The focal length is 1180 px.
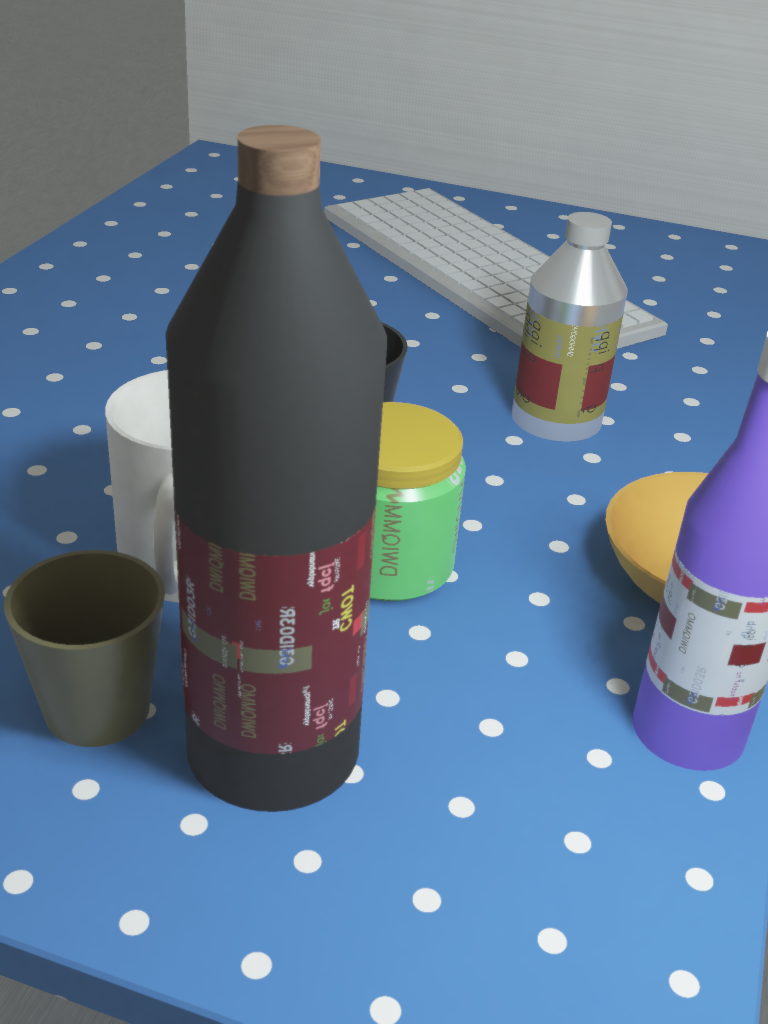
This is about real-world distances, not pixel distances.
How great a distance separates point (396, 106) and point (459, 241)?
0.243m

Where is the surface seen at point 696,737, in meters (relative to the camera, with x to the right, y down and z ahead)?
(0.158, 0.114, 0.593)

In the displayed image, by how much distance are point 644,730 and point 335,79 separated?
0.908 m

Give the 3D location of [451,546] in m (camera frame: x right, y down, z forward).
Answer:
(0.040, 0.020, 0.698)

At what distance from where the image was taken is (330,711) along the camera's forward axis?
542mm

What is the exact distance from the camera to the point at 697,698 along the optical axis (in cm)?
57.9

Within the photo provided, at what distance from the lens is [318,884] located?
534 mm

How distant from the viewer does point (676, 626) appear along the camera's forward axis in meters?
0.570

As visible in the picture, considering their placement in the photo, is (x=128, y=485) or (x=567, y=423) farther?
(x=567, y=423)

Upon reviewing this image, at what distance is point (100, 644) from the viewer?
544mm

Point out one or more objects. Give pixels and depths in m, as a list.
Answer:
- bottle (570, 335): 0.817 m
- cup (85, 612): 0.614 m

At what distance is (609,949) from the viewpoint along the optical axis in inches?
20.29

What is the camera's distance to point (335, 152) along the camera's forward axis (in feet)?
4.354

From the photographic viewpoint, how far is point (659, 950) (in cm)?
51.7

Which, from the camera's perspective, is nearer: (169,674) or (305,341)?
(305,341)

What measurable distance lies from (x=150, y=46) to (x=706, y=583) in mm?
4065

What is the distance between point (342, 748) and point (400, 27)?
0.909 metres

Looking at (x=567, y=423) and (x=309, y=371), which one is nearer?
(x=309, y=371)
